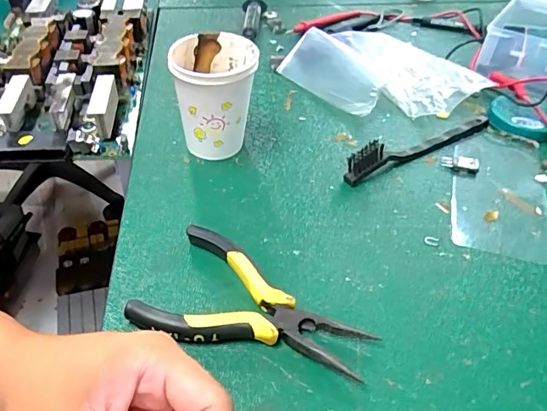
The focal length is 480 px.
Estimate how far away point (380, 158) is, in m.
0.413
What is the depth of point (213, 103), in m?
0.387
